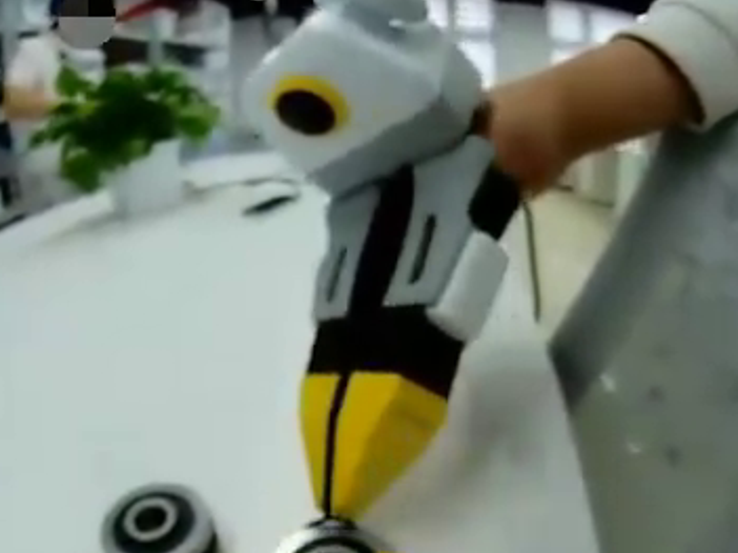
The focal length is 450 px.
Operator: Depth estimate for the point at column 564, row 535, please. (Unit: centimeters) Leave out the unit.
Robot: 13.7
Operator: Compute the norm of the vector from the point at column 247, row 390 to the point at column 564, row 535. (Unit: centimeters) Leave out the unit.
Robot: 17.3
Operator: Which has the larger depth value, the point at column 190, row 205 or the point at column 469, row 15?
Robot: point at column 469, row 15
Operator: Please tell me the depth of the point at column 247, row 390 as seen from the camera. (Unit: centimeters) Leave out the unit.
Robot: 22.8
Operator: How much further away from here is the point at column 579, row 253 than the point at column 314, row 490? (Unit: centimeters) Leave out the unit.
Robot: 264.9
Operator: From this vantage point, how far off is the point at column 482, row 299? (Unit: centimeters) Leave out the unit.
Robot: 13.3
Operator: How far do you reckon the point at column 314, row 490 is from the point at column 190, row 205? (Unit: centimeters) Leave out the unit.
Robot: 74.9
